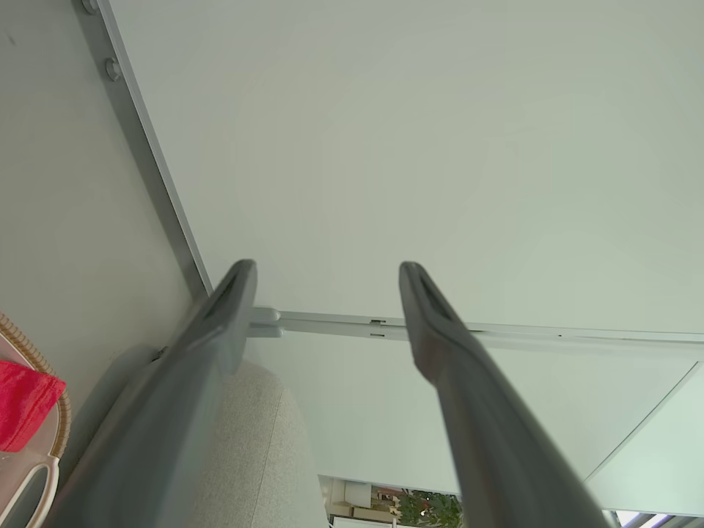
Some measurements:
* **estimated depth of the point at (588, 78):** 495 millimeters
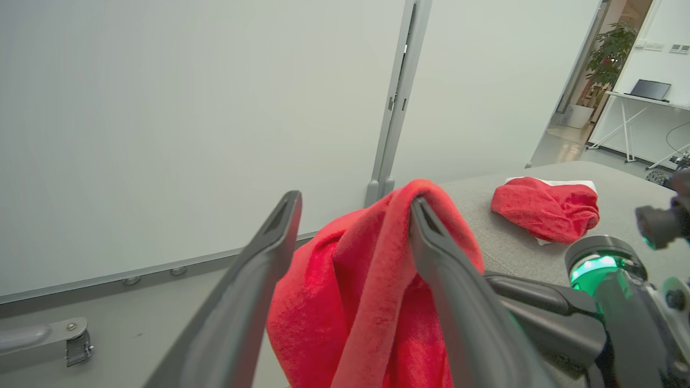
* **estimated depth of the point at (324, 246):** 133 millimeters
